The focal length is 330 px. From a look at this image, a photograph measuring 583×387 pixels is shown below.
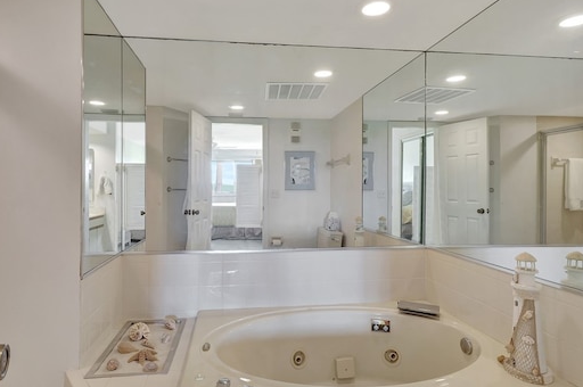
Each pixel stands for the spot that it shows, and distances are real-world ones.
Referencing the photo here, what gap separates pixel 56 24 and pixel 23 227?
834 millimetres

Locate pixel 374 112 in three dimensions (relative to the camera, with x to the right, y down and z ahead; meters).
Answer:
(0.64, -0.64, 2.61)

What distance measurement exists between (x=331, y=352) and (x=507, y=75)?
186cm

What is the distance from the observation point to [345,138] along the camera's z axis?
2575mm

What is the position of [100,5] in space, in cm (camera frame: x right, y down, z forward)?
(-90, -88, 149)

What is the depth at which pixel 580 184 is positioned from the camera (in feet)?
4.48

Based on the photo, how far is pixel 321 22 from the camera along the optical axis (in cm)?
174

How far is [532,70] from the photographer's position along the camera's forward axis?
1774mm

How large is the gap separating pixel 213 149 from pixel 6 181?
1.18m

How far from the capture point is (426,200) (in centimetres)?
239

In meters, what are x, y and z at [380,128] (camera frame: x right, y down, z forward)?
(0.69, -0.51, 2.60)

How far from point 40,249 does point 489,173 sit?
236 cm

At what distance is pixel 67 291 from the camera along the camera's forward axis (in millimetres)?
1284

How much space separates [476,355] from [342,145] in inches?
62.5

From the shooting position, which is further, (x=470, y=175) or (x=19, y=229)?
(x=470, y=175)

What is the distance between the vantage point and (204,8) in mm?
1580

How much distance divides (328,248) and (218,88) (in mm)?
1323

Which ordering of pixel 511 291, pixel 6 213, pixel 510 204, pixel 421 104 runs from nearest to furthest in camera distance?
pixel 6 213 < pixel 511 291 < pixel 510 204 < pixel 421 104

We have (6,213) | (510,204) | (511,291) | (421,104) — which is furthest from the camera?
(421,104)

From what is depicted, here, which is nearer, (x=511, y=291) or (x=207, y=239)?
(x=511, y=291)

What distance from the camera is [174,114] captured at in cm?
220

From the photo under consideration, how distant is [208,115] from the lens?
7.44ft

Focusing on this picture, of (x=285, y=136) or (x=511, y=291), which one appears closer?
(x=511, y=291)
